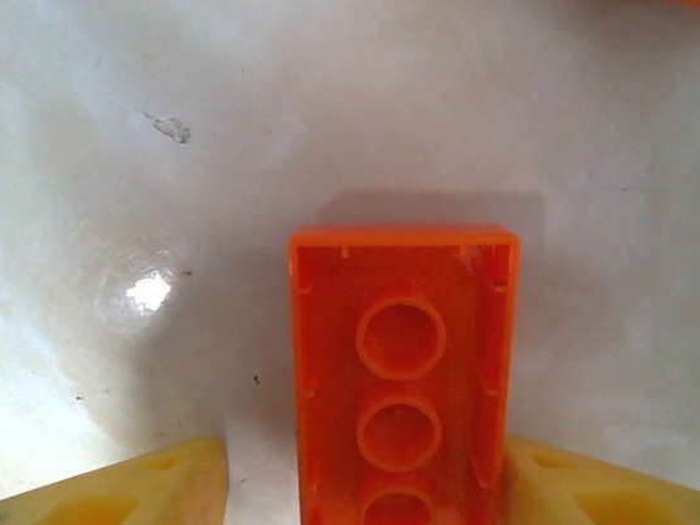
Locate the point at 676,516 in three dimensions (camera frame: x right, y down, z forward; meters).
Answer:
(0.041, 0.032, 0.062)

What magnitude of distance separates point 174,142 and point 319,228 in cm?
2.6

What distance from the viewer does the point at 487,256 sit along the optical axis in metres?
0.074

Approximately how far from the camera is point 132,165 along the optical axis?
80 millimetres

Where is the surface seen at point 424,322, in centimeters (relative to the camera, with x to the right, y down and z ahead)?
(1.1, 0.9, 7.6)

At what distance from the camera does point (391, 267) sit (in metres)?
0.077

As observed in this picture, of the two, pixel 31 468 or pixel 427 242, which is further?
pixel 31 468

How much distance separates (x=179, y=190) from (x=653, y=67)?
0.076 m

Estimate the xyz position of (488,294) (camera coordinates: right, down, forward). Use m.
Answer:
(0.021, 0.005, 0.074)

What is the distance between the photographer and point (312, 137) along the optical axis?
0.078 meters

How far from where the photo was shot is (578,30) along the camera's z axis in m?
0.074

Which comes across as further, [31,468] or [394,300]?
[31,468]

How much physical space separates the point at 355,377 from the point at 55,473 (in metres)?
0.062

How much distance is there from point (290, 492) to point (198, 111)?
70 millimetres

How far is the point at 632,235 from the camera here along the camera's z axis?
0.082 meters

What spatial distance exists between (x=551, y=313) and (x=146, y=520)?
2.70 inches

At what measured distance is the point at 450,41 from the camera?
0.246ft

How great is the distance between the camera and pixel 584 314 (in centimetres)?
8.5

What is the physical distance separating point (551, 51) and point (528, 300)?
1.55 inches

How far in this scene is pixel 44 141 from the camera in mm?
79
